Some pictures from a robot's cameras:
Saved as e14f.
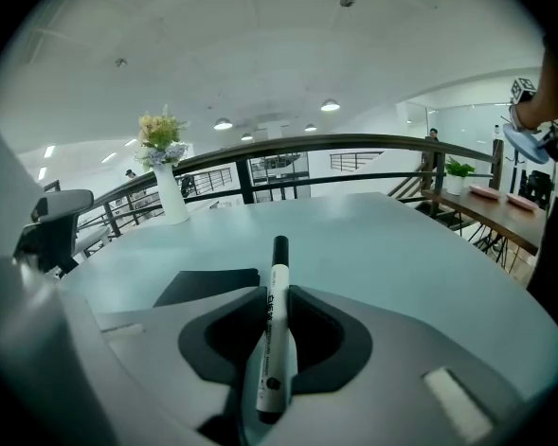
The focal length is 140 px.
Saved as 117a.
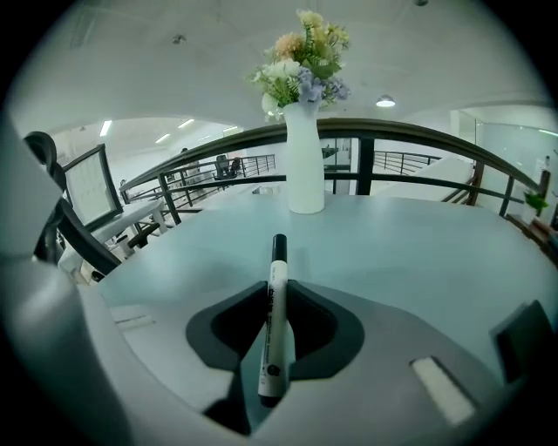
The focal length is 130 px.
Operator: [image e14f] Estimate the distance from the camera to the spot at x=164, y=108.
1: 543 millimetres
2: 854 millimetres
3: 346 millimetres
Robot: 3: 346 millimetres
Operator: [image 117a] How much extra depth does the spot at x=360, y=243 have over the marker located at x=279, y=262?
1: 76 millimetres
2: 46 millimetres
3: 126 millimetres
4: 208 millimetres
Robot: 1: 76 millimetres
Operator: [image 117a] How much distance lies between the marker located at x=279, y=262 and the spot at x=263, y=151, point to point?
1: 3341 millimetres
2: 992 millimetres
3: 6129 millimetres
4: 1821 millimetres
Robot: 3: 6129 millimetres
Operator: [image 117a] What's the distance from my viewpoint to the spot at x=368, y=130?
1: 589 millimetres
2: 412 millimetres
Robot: 2: 412 millimetres
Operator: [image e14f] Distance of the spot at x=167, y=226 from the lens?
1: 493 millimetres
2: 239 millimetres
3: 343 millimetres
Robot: 1: 493 millimetres
